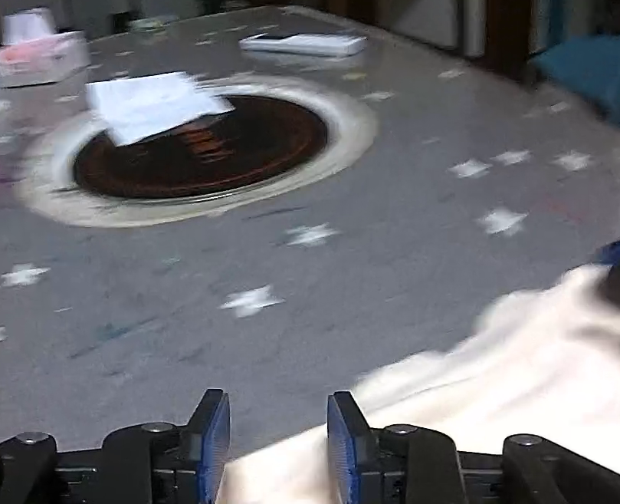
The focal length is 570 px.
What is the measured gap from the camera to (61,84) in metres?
0.705

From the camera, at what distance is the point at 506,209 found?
0.364 m

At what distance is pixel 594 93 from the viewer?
1138mm

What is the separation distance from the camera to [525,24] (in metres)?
2.497

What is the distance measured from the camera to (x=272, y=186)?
0.410m

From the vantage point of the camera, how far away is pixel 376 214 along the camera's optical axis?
0.367 m

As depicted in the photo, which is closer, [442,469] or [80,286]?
[442,469]

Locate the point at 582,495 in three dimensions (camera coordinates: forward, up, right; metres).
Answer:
(0.075, -0.037, 0.042)

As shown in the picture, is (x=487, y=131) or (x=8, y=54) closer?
(x=487, y=131)

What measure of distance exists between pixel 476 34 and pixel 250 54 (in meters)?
2.161

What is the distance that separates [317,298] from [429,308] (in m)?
0.058

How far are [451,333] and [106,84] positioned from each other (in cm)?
50.7

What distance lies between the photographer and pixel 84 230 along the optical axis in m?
0.372

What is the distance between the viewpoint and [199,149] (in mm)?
483

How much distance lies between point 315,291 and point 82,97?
49.0 centimetres

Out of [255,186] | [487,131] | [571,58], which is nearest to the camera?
[255,186]

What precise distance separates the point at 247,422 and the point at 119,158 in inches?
12.84

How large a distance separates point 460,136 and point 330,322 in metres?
0.255

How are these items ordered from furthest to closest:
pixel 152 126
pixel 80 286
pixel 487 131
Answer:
pixel 152 126 → pixel 487 131 → pixel 80 286

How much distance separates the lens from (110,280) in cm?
32.1

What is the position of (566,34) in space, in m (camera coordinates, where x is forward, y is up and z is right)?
(2.995, 1.302, 1.549)

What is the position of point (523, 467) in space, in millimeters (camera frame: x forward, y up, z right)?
(85, -35, 36)

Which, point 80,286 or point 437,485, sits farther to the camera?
point 80,286
